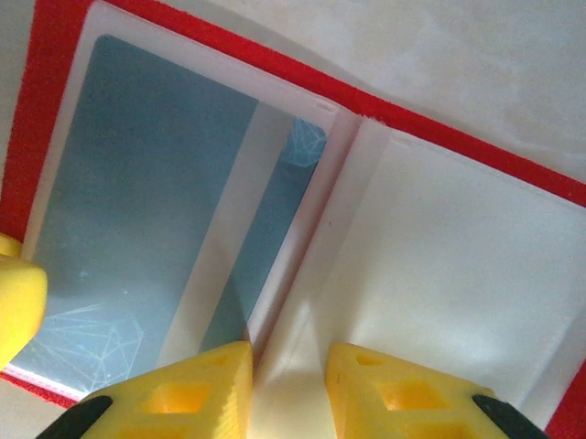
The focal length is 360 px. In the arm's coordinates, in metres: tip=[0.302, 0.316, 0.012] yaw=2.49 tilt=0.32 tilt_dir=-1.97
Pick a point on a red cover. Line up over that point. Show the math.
Red cover: at (58, 22)
Spot straight below the gripper: (295, 359)
Gap right in the image ≈ -0.057 m
Gap up in the image ≈ 0.083 m
Image right, in the arm's axes = (cos(yaw), sin(yaw)) = (cos(2.49), sin(2.49)) = (-0.795, 0.606)
Image up, in the arm's axes = (-sin(yaw), cos(yaw)) = (-0.606, -0.795)
Move = gap right × image right + gap up × image up = -0.057 × (-0.795, 0.606) + 0.083 × (-0.606, -0.795) = (-0.005, -0.101) m
New position = tip + move = (0.302, 0.316) + (-0.005, -0.101) = (0.297, 0.215) m
Distance to move = √((-0.005)² + (-0.101)²) = 0.101 m
Lined up before moving (within 0.02 m)? 0.101 ≥ 0.02, so no
